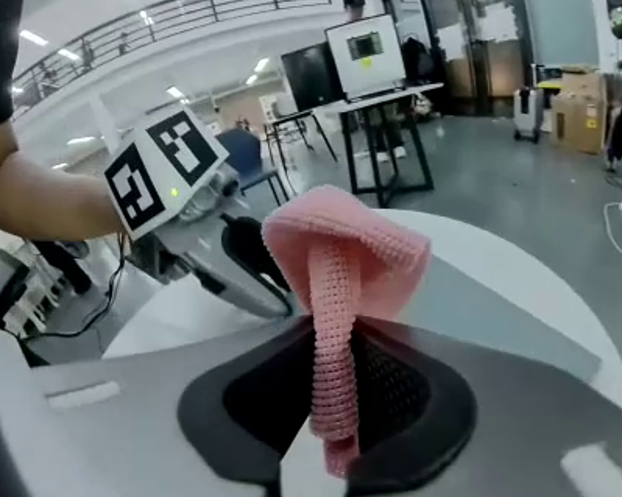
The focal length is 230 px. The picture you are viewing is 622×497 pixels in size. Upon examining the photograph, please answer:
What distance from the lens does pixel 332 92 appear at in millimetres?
1481

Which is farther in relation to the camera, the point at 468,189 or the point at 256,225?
the point at 468,189

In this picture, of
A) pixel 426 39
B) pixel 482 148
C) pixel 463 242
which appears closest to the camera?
pixel 463 242

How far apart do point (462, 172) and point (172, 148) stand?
2099 mm

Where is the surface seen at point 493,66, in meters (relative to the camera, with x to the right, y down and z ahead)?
(2.556, -2.438, 2.094)

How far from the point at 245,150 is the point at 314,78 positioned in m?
0.80

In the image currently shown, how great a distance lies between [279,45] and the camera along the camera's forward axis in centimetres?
396.3

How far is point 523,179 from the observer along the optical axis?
1.29 metres

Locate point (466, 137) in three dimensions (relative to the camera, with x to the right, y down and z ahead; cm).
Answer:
(184.8, -124.7, 222.6)

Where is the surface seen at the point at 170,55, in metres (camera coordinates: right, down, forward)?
(-2.672, -3.335, 3.067)

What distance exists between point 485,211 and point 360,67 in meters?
1.17

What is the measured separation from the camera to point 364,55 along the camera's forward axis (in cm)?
105.1

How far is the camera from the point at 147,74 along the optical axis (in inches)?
123.81

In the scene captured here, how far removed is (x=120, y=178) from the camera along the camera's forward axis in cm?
14.5

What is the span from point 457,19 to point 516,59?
1.11 meters

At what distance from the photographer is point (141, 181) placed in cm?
14.0

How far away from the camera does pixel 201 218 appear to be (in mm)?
188

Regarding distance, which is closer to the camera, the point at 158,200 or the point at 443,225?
the point at 158,200

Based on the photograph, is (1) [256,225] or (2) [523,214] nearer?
(1) [256,225]

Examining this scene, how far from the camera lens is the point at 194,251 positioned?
0.18 meters

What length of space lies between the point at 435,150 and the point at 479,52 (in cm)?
197.4

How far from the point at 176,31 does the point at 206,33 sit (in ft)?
2.01

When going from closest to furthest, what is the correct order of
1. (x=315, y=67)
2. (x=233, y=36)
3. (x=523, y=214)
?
(x=523, y=214)
(x=315, y=67)
(x=233, y=36)
